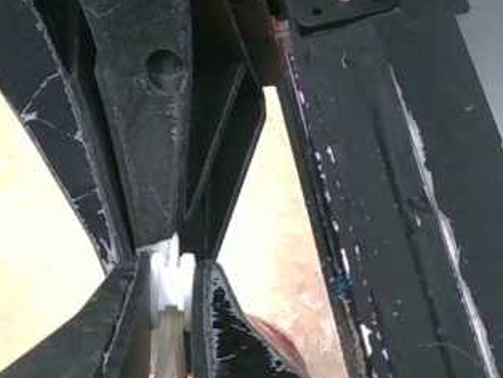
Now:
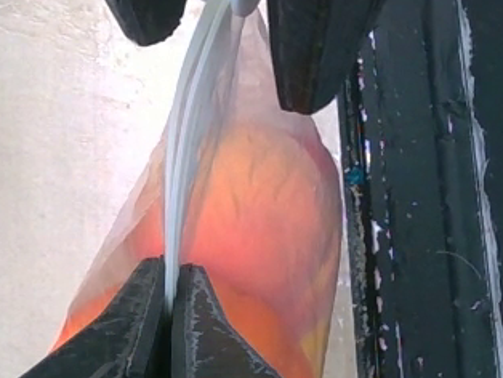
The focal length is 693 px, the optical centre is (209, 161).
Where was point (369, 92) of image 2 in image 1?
[336, 203]
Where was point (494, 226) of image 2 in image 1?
[479, 310]
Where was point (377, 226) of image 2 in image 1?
[366, 329]
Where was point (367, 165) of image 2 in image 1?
[347, 272]
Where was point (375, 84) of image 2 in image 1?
[341, 195]
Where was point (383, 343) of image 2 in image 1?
out of view
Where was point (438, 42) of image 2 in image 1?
[391, 146]
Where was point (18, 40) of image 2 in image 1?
[12, 212]
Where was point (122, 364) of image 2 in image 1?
on the gripper
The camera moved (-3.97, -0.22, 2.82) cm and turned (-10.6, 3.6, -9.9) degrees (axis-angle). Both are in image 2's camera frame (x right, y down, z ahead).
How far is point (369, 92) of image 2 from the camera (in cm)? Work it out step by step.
In image 1: (336, 203)
Lens distortion: small
Without the rotation = (336, 203) rotated by (10.6, -3.6, 9.9) degrees = (294, 93)
Disparity in x = 294 - 369 = -75 px
Pixels from centre = 294 - 209 = 85 px
Depth = (focal length · move right - pixels from centre · move ahead) / disparity = (693 · (-3.97) - 85 · 2.82) / (-75) = (-2751.21 - 239.7) / (-75) = -2990.91 / (-75) = 39.9 cm
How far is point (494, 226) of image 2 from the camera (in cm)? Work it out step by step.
In image 1: (479, 310)
Lens distortion: small
Without the rotation = (479, 310) rotated by (10.6, -3.6, 9.9) degrees = (406, 217)
Disparity in x = 406 - 494 = -88 px
Pixels from centre = 406 - 209 = 197 px
Depth = (focal length · move right - pixels from centre · move ahead) / disparity = (693 · (-3.97) - 197 · 2.82) / (-88) = (-2751.21 - 555.54) / (-88) = -3306.75 / (-88) = 37.6 cm
